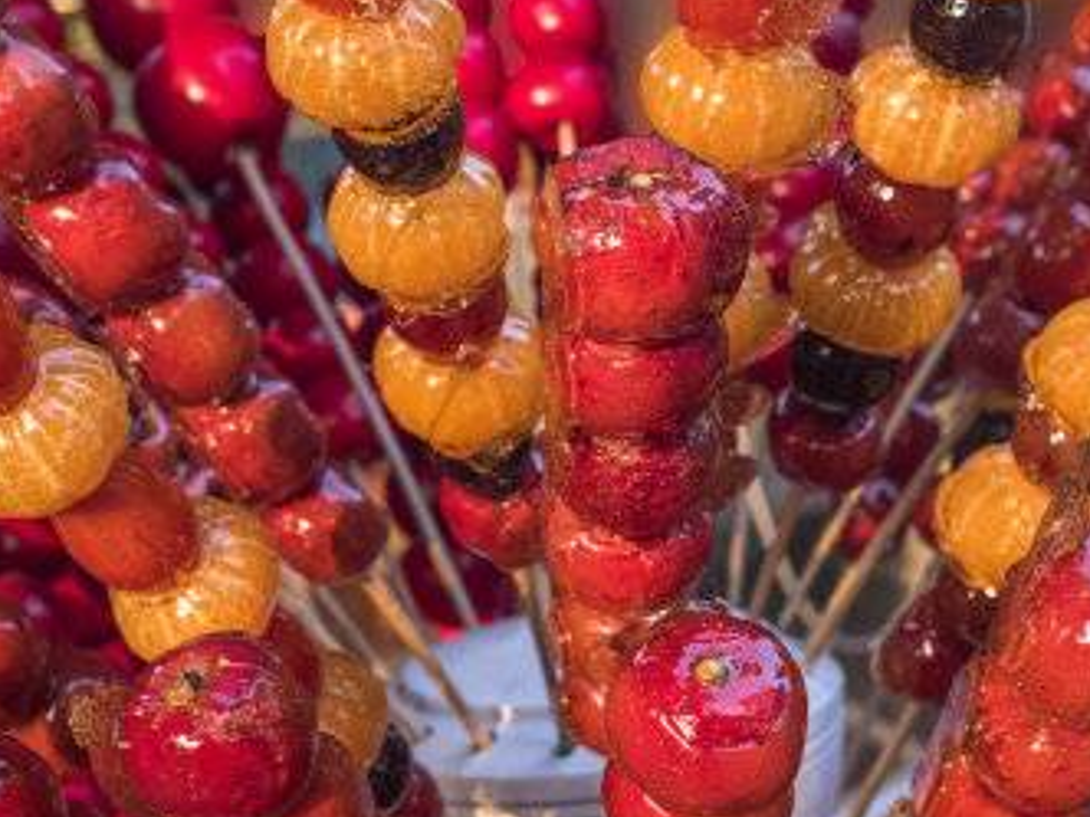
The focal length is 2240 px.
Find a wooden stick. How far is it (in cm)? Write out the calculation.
Location: (359, 385)
Opposite edges: (244, 152), (477, 628)
Size in pixels = √((477 − 244)² + (628 − 152)²) = 530 px
Physical size ≈ 12.5 cm
Distance = focal length × physical size ÷ size in pixels = 2240 × 12.5 ÷ 530 = 52.8 cm
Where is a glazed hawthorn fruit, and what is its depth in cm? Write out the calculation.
Location: (707, 713)
Opposite edges: (687, 611), (730, 815)
Size in pixels = √((730 − 687)² + (815 − 611)²) = 208 px
Physical size ≈ 3.3 cm
Distance = focal length × physical size ÷ size in pixels = 2240 × 3.3 ÷ 208 = 35.5 cm
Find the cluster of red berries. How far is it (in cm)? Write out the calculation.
Location: (628, 395)
Opposite edges: (602, 749), (648, 139)
Size in pixels = √((648 − 602)² + (749 − 139)²) = 612 px
Physical size ≈ 10.0 cm
Distance = focal length × physical size ÷ size in pixels = 2240 × 10.0 ÷ 612 = 36.6 cm
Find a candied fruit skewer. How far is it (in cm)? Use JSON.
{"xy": [402, 152], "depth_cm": 41.0}
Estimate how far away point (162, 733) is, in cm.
35.4
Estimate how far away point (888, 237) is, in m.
0.470
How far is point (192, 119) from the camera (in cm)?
53.6
